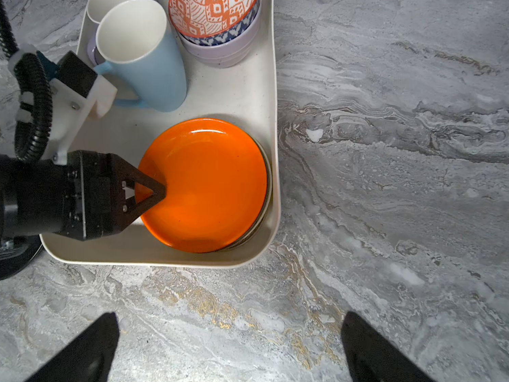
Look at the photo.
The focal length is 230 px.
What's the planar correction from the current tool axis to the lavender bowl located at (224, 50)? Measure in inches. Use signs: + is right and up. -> (-0.1, 4.3)
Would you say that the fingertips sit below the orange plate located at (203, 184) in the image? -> yep
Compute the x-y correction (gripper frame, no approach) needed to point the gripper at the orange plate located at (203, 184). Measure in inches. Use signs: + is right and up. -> (-1.1, -0.9)
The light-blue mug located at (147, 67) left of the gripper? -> yep
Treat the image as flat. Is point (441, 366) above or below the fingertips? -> below
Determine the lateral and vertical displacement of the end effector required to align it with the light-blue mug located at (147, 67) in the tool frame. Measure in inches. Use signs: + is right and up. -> (-3.4, 3.6)
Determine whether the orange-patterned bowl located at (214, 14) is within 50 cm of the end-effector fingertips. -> yep
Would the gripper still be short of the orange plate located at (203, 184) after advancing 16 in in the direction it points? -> nope
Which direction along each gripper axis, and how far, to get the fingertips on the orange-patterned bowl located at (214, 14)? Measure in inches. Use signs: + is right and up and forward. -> (-0.5, 5.6, 10.0)
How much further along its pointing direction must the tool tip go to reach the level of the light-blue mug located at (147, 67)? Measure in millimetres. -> 222
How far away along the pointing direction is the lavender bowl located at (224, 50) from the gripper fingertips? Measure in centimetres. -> 27.0
